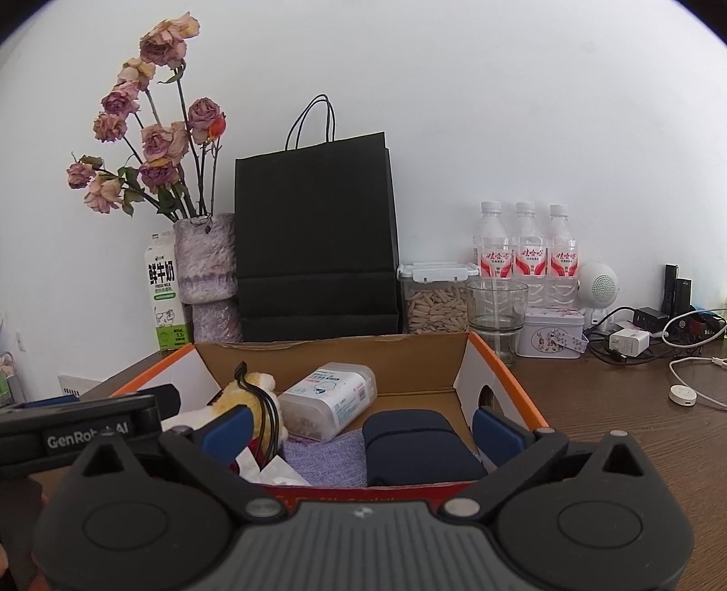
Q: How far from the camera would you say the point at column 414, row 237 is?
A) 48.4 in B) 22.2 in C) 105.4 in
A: B
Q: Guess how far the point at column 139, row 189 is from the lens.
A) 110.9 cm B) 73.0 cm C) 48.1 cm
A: C
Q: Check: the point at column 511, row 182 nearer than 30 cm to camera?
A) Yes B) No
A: B
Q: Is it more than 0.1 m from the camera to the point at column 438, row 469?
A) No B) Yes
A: B
